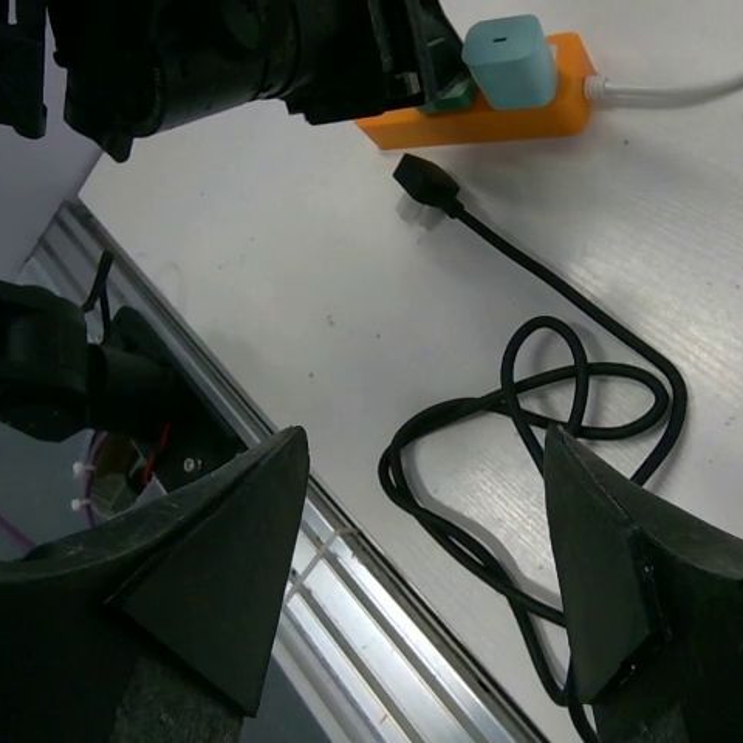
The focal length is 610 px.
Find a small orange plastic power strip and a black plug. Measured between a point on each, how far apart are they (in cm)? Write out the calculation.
Small orange plastic power strip: at (398, 130), depth ≈ 41.0 cm
Black plug: at (420, 177), depth ≈ 37.7 cm
Difference across the image ≈ 4.5 cm
Depth difference = 41.0 − 37.7 = 3.3 cm
Straight-line distance = √(difference across the image² + depth difference²) = √(4.5² + 3.3²) = 5.6 cm
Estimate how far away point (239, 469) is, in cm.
11.2
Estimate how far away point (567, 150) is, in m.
0.370
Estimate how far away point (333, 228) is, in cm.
44.9
